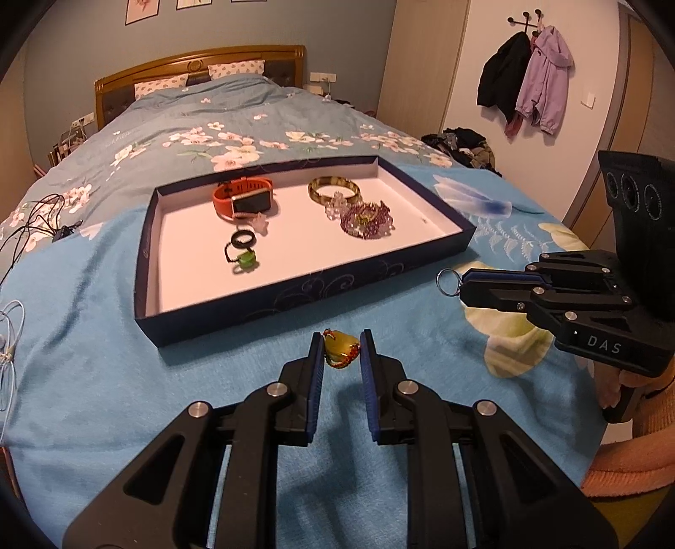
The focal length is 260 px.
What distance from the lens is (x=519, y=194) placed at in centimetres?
43.7

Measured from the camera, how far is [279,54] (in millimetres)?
1510

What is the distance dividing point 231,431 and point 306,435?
0.024 m

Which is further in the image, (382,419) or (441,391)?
(441,391)

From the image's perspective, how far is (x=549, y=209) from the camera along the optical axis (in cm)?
116.6

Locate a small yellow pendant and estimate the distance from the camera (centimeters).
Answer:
(341, 346), 12.3 centimeters

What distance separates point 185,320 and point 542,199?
69.59 inches

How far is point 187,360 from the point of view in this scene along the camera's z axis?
0.137 meters

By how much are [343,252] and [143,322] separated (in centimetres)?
16.9

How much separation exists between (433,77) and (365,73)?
75.1cm

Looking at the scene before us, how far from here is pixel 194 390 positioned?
0.125 metres

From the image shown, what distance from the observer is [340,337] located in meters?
0.126

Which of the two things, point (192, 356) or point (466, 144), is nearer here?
point (192, 356)

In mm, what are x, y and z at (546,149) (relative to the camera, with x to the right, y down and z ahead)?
(1227, -734, 1053)

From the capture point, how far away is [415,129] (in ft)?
6.526

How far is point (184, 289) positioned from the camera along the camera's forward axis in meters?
0.176

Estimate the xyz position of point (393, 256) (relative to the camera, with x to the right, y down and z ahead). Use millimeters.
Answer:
(40, -12, 194)

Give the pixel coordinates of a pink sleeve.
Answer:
(633,435)

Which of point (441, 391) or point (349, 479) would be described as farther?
point (441, 391)
